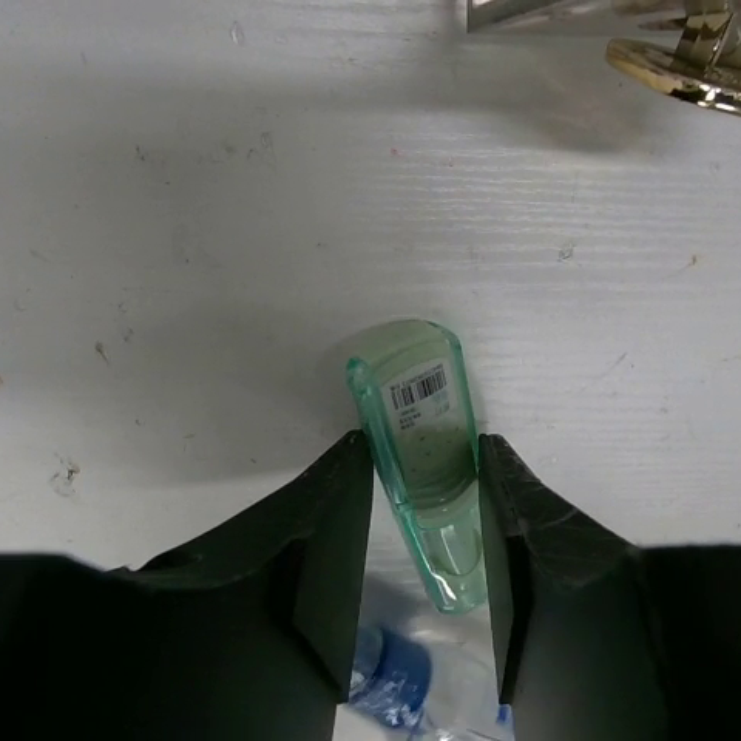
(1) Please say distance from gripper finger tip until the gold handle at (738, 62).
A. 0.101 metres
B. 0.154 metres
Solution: A.
